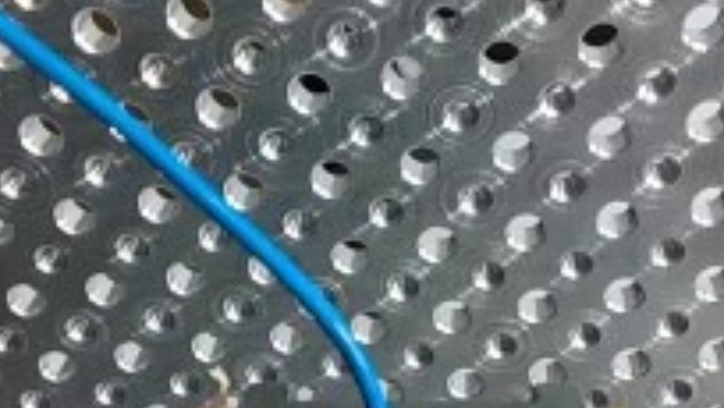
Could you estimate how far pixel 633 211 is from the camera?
0.768ft

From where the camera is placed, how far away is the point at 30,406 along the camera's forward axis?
278mm

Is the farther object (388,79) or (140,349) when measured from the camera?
(140,349)

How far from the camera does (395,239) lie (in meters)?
0.24

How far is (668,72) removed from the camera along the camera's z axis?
21.8 centimetres

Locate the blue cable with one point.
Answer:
[79,83]

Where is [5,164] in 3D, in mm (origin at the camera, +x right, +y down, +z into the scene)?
(-79, -8, 243)

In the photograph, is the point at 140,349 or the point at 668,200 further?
the point at 140,349

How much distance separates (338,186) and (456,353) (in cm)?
5.2

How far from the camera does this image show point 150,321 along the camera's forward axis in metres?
0.26

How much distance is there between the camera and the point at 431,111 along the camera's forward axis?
0.23 meters

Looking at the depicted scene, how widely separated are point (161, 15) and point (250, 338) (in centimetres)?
8.1

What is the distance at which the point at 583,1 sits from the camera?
0.21m

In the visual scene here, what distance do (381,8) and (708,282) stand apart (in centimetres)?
9.7

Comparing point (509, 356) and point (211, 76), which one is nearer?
point (211, 76)

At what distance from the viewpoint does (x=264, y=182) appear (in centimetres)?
23.9

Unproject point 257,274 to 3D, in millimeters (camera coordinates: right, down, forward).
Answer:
(-25, 17, 252)

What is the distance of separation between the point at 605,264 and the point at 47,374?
0.465 ft
